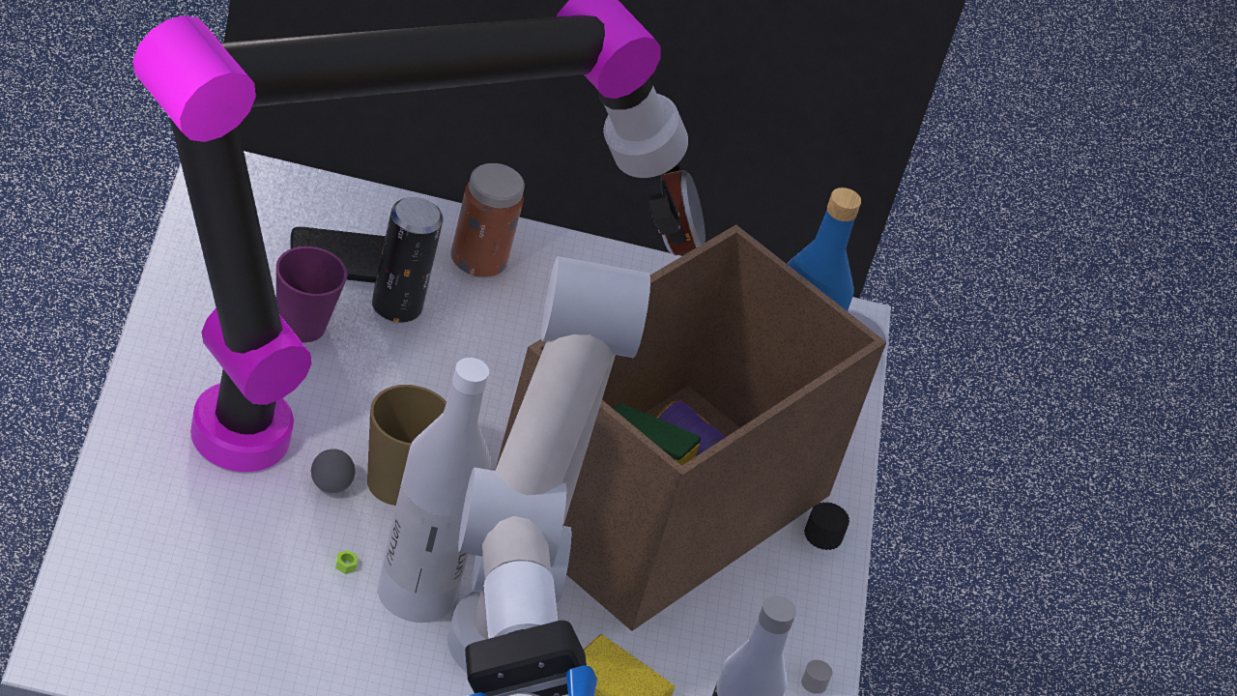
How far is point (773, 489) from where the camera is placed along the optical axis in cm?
314.3

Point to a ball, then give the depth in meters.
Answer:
[332,471], 3.107 meters

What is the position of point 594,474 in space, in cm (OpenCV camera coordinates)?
(-2.2, 11.8, 302.9)

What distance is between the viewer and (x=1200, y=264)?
15.786ft

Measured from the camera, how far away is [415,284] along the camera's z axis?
328.6 cm

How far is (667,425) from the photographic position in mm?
3169

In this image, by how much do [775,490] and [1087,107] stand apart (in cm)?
203.2

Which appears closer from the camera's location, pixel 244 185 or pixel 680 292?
pixel 244 185

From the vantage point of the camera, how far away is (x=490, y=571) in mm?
2649

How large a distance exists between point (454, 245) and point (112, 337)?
0.978 metres

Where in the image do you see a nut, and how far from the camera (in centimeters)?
(349, 558), 307.5 centimeters

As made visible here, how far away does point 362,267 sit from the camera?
3.362 meters

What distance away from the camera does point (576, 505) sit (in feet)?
10.065

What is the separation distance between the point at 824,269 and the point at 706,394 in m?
0.227

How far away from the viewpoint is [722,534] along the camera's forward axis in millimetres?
3112

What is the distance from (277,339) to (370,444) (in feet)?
0.478

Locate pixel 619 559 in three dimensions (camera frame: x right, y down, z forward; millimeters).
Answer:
(1, 199, 3056)

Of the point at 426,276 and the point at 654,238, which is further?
the point at 654,238

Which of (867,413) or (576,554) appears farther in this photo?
(867,413)
